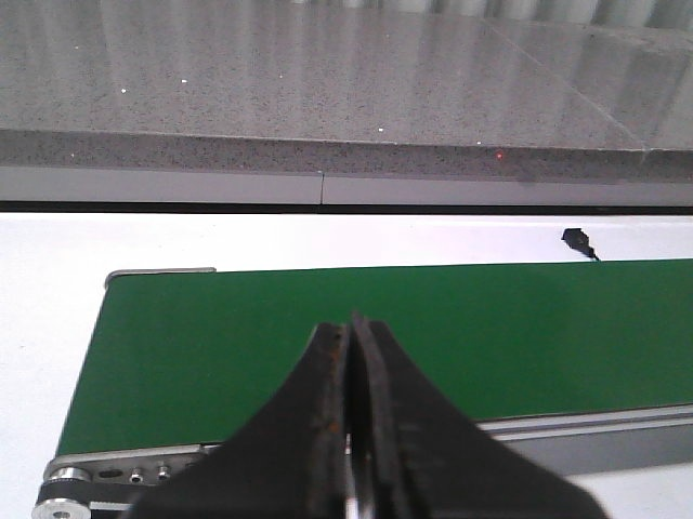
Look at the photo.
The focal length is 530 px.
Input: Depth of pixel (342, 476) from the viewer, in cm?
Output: About 6.9 cm
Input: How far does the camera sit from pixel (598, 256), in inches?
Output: About 23.6 in
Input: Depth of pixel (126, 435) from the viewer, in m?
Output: About 0.298 m
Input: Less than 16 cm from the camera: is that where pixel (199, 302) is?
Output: No
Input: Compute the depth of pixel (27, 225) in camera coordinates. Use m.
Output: About 0.557 m
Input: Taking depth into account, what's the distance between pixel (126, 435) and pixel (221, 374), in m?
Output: About 0.063 m
